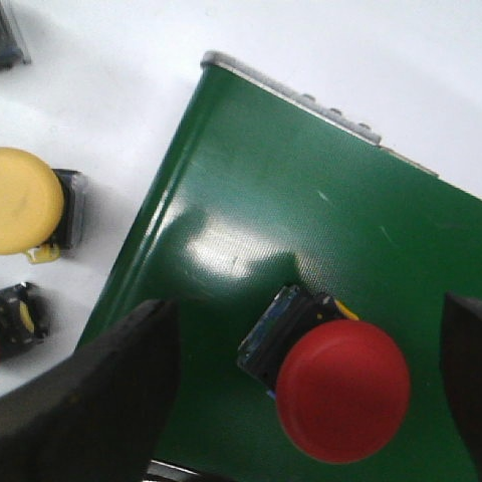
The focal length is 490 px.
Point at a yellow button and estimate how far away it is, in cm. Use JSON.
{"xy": [24, 188], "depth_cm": 17.8}
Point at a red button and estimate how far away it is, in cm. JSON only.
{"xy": [343, 379], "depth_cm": 13.2}
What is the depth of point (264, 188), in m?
0.202
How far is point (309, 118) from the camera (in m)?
0.206
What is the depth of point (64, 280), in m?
0.246
